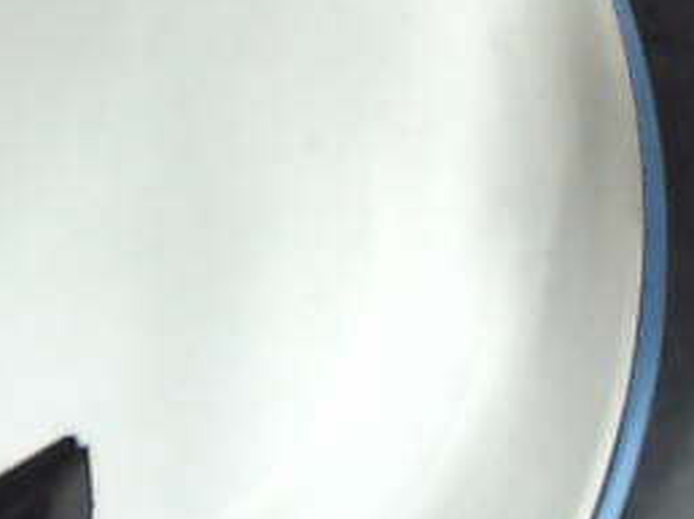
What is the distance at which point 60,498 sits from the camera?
0.117 metres

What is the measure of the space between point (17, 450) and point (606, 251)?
0.116 m

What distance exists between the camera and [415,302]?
19.1 cm

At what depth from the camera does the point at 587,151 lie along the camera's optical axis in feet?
0.563

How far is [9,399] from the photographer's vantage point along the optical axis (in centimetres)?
22.6

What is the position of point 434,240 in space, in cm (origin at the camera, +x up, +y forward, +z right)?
(0.3, 18.9, 1.4)

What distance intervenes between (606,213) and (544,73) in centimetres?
2.4

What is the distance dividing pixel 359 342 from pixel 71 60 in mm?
75

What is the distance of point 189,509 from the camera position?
210 mm

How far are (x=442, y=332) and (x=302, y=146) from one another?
0.039m

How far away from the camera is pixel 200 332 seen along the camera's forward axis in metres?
0.209

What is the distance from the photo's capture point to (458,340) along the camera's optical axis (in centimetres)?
18.8

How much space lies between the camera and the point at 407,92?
7.48 inches

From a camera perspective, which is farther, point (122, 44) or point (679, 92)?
point (122, 44)

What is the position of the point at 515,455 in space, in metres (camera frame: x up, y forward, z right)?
(-0.029, 0.180, 0.025)

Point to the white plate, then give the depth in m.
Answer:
(76,160), 0.219 m

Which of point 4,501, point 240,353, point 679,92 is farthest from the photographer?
point 240,353
